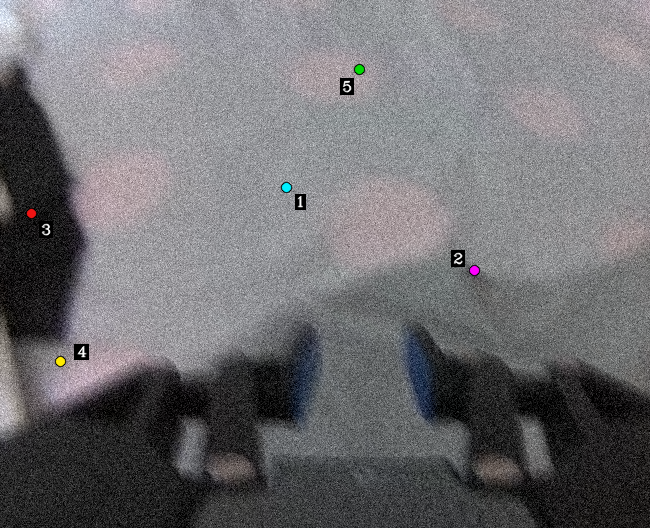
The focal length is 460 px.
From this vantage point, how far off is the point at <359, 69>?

329 mm.

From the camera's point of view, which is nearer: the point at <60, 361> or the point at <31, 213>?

The point at <60, 361>.

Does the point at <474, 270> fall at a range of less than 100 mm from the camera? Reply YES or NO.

NO.

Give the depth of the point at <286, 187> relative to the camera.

268 mm.

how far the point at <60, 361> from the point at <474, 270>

229 mm.

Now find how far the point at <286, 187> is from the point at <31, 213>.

166 mm.

